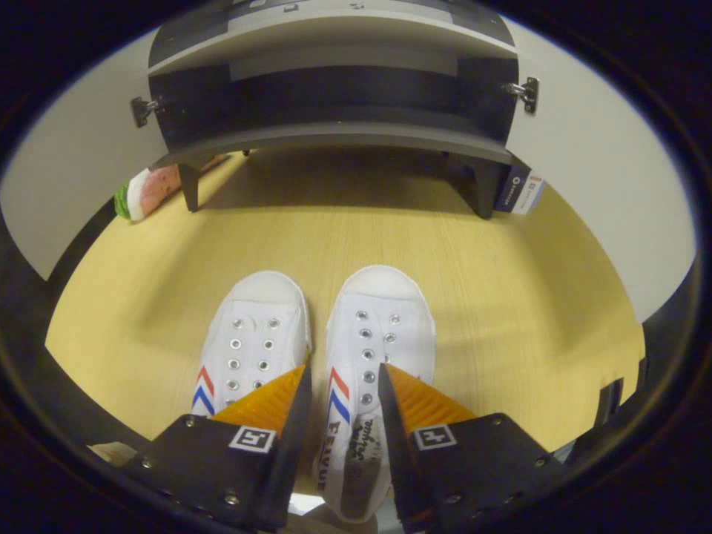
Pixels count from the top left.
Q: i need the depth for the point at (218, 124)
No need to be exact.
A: 27 cm.
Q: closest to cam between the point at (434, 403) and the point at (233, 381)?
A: The point at (434, 403).
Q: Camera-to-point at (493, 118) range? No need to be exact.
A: 24 cm.
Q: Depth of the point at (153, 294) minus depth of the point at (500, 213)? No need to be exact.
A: -10 cm.
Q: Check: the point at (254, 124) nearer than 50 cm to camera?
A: Yep.
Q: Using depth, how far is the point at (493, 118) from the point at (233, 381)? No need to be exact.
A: 45 cm.
